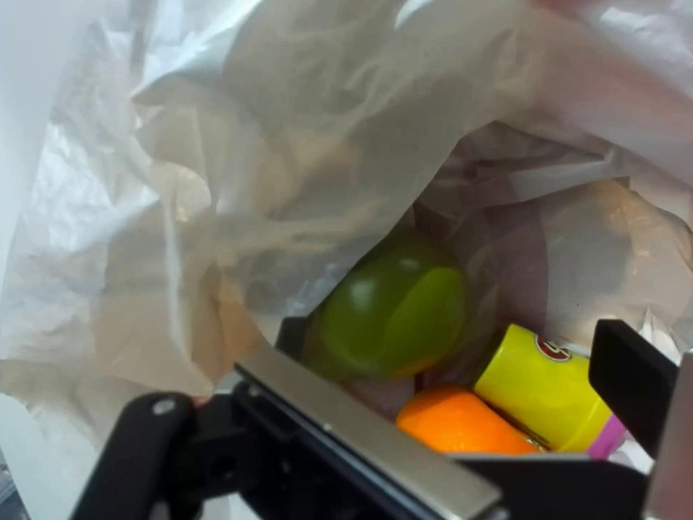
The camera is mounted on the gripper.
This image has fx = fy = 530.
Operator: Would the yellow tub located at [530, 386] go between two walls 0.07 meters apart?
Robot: Yes.
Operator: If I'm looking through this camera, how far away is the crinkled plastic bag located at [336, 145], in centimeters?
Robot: Approximately 16.3 centimeters.
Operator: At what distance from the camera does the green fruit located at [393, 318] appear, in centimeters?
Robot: Approximately 20.1 centimeters.
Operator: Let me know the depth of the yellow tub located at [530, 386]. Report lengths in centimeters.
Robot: Approximately 22.7 centimeters.
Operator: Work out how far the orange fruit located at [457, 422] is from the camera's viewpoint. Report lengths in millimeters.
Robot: Approximately 225 millimeters.
